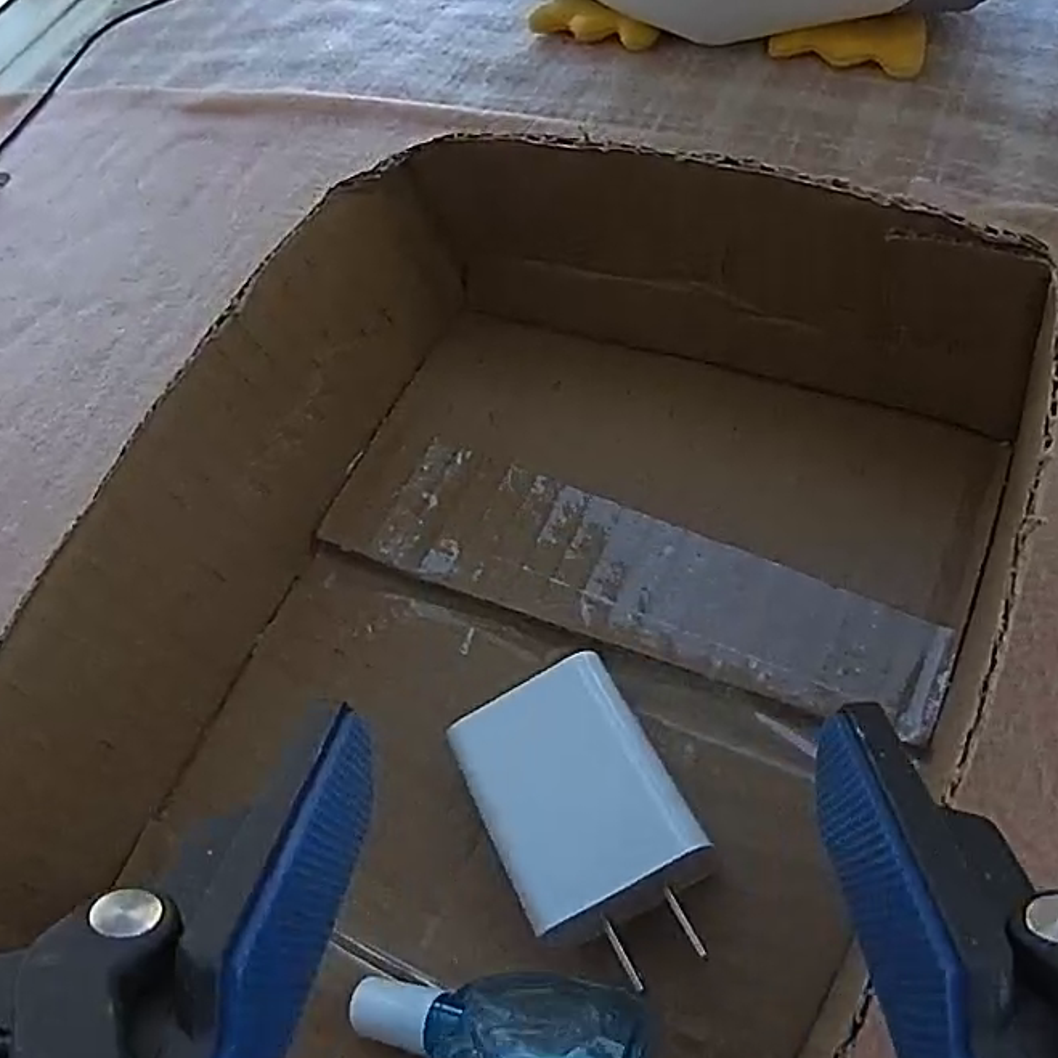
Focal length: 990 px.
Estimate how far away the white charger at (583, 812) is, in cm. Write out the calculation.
True size ≈ 3.5 cm
Edges: (499, 861), (666, 764)
Size in the image = √((666 − 499)² + (861 − 764)²) = 193 px
Depth = focal length × true size / size in the image = 990 × 3.5 / 193 = 18.0 cm
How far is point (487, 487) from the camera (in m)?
0.240
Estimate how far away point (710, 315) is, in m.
0.235
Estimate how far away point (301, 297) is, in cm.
22.9
